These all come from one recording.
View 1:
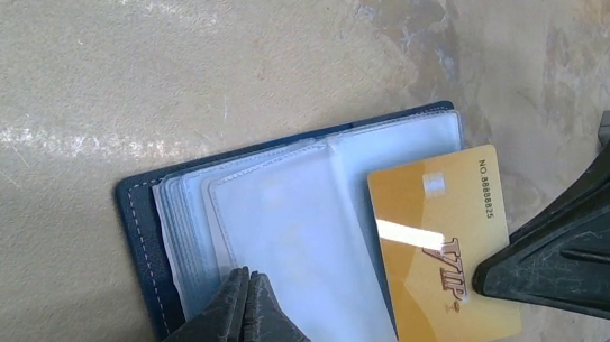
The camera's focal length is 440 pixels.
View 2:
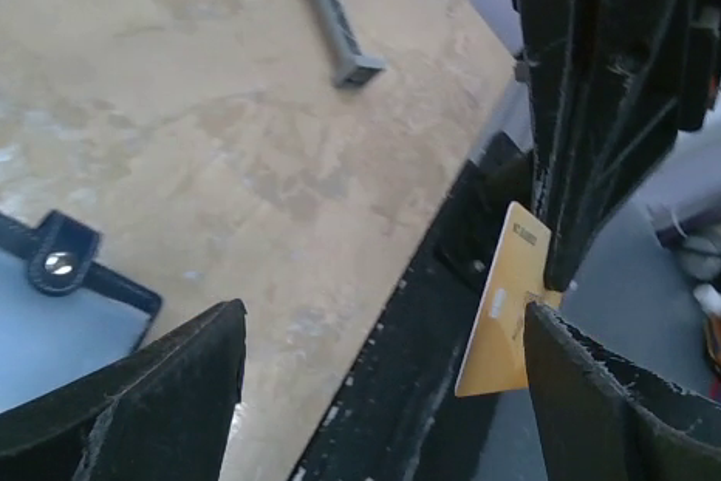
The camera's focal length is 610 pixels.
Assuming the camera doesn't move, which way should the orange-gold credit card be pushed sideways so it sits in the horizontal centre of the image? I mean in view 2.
left
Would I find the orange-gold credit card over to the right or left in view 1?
right
